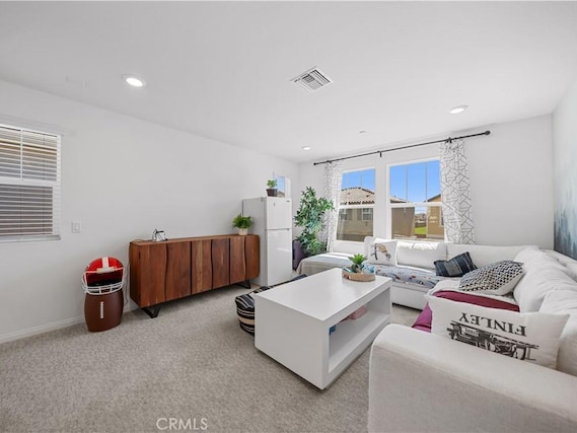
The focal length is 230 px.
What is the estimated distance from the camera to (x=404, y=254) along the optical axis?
11.6 feet

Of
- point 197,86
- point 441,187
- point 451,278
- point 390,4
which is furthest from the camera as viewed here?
point 441,187

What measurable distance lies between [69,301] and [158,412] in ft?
6.18

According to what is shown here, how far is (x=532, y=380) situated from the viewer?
2.69 feet

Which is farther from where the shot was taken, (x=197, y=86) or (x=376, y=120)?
(x=376, y=120)

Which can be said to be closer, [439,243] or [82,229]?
[82,229]

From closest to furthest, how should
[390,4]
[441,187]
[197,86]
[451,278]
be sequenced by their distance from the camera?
[390,4], [197,86], [451,278], [441,187]

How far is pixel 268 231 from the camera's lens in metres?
3.78

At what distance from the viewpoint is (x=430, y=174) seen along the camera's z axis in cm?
386

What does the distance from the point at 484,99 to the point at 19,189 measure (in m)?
4.89

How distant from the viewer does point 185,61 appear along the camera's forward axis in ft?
5.86

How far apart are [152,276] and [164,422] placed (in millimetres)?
1620

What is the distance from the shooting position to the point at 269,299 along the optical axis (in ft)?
6.03

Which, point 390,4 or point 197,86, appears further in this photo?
point 197,86

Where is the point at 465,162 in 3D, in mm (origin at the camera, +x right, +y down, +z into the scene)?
(2561, -786, 3462)

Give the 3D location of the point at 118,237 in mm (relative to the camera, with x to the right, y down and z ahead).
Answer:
(-2101, 259, 2649)

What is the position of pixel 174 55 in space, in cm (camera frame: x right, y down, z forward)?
(-90, -126, 171)

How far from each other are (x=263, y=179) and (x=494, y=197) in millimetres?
3596

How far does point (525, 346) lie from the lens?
94 centimetres

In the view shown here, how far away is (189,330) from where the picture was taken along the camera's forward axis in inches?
91.1

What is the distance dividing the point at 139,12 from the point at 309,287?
7.85ft

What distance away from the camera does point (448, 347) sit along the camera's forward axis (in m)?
1.02

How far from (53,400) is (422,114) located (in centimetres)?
428
